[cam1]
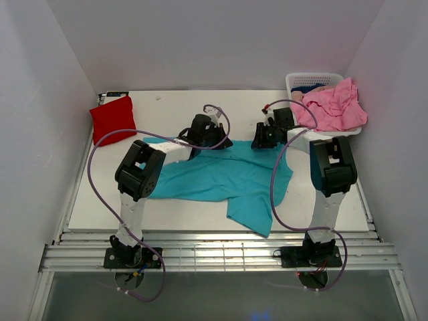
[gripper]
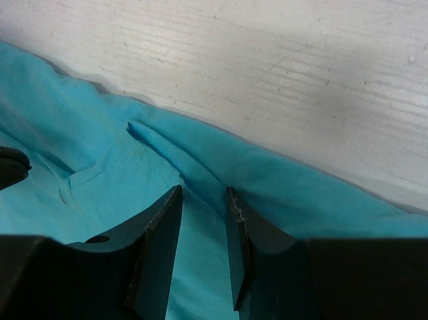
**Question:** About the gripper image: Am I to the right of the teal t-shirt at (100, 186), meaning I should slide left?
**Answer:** yes

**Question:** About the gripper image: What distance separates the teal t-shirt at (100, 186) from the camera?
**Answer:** 7.0 inches

